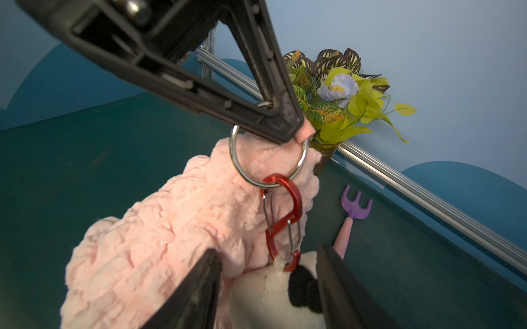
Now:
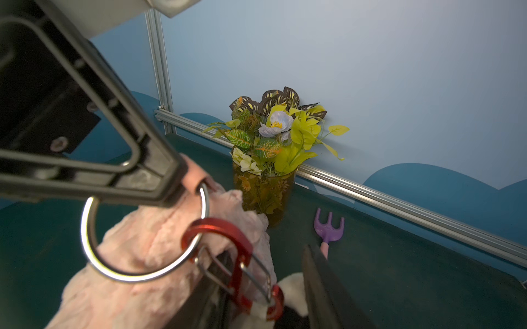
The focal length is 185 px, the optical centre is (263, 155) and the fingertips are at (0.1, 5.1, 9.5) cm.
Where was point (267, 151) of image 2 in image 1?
[325, 115]
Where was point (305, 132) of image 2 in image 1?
[373, 103]
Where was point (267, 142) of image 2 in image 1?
[327, 105]
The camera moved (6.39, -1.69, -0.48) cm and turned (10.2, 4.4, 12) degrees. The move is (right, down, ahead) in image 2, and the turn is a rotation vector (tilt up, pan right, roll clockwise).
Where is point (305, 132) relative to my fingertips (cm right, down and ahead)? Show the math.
Same point in image 1: (373, 103)
Lens distortion: small
With the camera's turn undone = (373, 103) rotated by (-10.2, -4.4, -12) degrees = (342, 120)
Parallax in x = 342 - 305 = 37 px
Pixels from centre = 342 - 263 = 79 px
Depth = (focal length · move right - pixels from centre · move ahead) / parallax = (185 · 6.39 - 79 · (-0.48)) / 37 = (1182.15 - (-37.92)) / 37 = 1220.07 / 37 = 33.0 cm
Right of the camera ≈ 7.4 cm
Down from the camera ≈ -3.8 cm
From the fingertips = (right, down, depth) - fingertips = (7.4, -3.8, 33.0) - (0.1, 5.1, 9.5) = (7.3, -8.9, 23.5) cm
Would closing now pinch that exact spot? no
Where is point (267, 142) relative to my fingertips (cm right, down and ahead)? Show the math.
Same point in image 1: (327, 105)
Lens distortion: small
With the camera's turn undone = (327, 105) rotated by (-10.2, -4.4, -12) degrees = (302, 130)
Parallax in x = 302 - 267 = 35 px
Pixels from centre = 302 - 263 = 39 px
Depth = (focal length · move right - pixels from centre · move ahead) / parallax = (185 · 6.39 - 39 · (-0.48)) / 35 = (1182.15 - (-18.72)) / 35 = 1200.87 / 35 = 34.3 cm
Right of the camera ≈ 0.7 cm
Down from the camera ≈ -2.2 cm
From the fingertips = (right, down, depth) - fingertips = (0.7, -2.2, 34.3) - (0.1, 5.1, 9.5) = (0.6, -7.3, 24.8) cm
Would closing now pinch that exact spot? no
